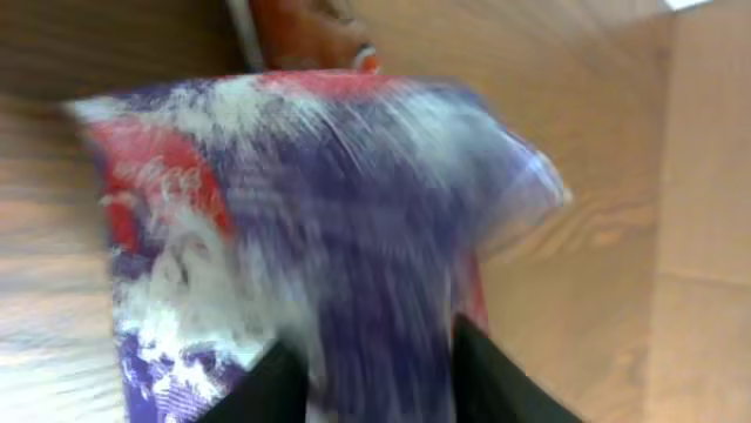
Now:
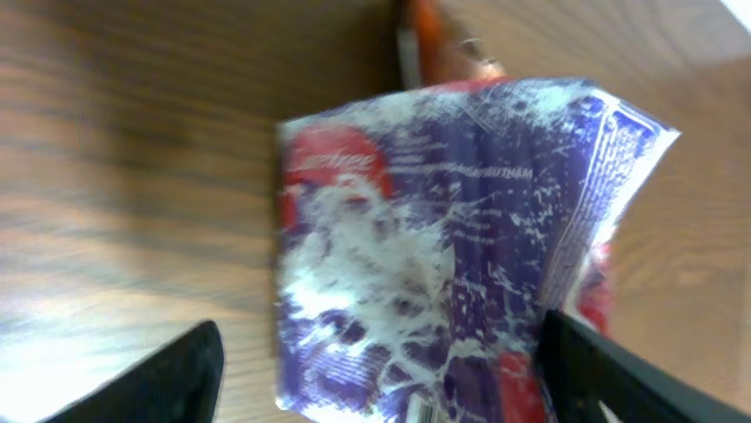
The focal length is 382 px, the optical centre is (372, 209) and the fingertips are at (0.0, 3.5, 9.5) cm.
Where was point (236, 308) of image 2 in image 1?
[59, 346]
